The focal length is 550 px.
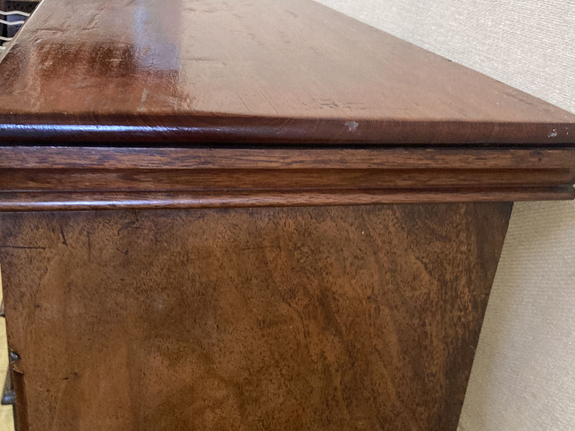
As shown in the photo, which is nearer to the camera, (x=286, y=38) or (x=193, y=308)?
(x=193, y=308)

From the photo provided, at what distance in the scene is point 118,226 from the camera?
0.37 meters

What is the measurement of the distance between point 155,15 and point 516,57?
16.0 inches

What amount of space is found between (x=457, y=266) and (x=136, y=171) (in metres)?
0.28

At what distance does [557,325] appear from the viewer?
50 centimetres

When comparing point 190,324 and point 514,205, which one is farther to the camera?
point 514,205

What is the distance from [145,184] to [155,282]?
9 cm

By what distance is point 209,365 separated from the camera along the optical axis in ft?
1.44

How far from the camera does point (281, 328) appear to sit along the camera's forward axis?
0.44 metres

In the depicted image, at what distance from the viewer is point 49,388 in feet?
1.34

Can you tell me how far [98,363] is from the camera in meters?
0.41

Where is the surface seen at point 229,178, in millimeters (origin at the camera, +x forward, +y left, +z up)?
(344, 37, 23)

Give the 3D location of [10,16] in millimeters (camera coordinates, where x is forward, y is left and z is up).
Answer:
(3229, 1670, 1199)

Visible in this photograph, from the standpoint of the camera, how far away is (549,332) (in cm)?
52

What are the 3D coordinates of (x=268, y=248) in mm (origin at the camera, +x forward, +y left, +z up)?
(410, 14, -25)

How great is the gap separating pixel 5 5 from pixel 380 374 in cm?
352

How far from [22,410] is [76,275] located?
123mm

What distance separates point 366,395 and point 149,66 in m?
0.33

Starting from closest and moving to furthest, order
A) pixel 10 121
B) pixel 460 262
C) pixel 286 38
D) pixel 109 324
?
pixel 10 121, pixel 109 324, pixel 460 262, pixel 286 38

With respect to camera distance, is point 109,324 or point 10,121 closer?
point 10,121

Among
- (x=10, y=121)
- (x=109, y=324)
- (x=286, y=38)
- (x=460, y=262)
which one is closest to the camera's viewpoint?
(x=10, y=121)

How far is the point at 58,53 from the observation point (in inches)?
16.2

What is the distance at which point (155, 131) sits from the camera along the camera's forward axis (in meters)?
0.31
